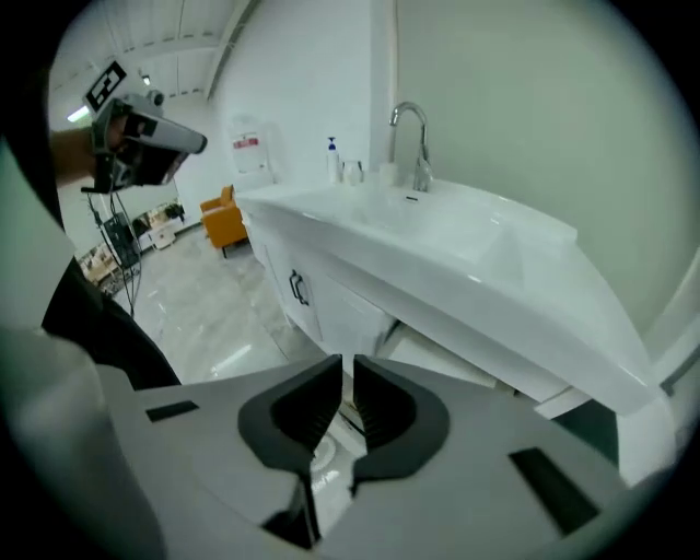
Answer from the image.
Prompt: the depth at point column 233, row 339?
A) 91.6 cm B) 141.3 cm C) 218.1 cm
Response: A) 91.6 cm

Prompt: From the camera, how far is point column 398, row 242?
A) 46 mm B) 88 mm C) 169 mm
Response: C) 169 mm

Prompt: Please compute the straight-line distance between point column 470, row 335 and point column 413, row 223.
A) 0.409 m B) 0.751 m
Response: A) 0.409 m

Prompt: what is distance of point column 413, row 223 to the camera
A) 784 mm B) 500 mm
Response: B) 500 mm

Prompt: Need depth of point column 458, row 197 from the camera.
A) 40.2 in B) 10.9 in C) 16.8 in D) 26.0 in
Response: C) 16.8 in

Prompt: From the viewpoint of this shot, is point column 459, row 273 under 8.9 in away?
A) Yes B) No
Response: A) Yes

